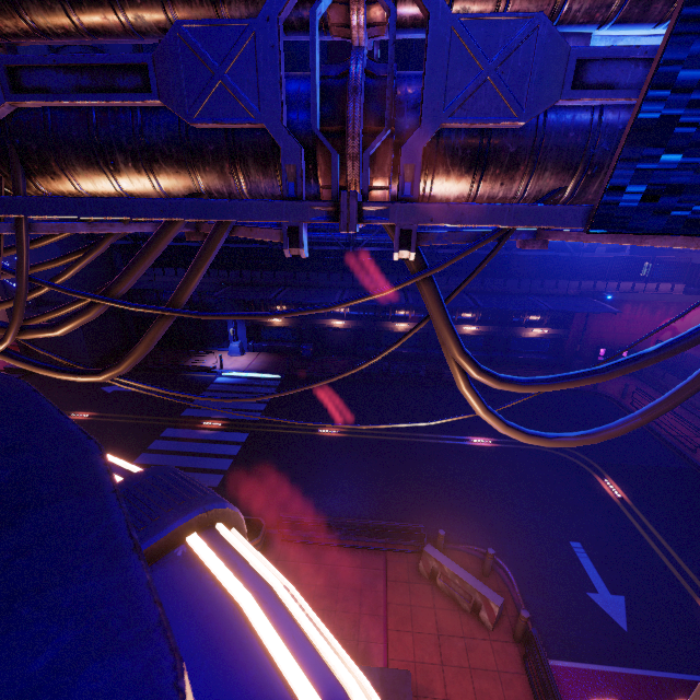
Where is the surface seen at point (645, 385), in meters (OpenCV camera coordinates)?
(20.63, 2.48, 24.41)

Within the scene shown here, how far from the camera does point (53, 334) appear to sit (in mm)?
4879

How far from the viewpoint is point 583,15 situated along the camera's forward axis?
10.2 ft

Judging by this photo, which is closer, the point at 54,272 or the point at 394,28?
the point at 394,28

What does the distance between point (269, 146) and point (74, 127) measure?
81.6 inches

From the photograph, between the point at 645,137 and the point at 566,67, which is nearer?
the point at 645,137

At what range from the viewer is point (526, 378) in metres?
4.59

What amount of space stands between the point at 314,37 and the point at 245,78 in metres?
0.66

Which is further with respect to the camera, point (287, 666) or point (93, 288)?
point (93, 288)

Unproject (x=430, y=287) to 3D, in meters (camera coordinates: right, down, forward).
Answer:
(0.96, -0.75, 4.19)

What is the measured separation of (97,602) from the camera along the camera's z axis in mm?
706

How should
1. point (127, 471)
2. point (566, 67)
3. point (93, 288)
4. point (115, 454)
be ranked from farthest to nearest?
1. point (93, 288)
2. point (115, 454)
3. point (566, 67)
4. point (127, 471)

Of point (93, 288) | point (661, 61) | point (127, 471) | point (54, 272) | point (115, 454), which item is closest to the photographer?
point (127, 471)

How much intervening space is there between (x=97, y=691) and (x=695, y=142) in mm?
4236

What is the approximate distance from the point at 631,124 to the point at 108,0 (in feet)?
15.2

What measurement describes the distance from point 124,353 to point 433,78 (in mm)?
31584

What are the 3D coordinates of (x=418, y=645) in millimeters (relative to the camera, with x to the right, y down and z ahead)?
(1843, 7978, 9438)

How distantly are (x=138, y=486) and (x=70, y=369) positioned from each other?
15.7 feet

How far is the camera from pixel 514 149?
3.41m

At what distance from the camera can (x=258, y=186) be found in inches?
153

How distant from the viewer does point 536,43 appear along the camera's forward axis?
274cm

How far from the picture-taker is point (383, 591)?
10797mm

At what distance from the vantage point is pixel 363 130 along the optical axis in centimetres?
342
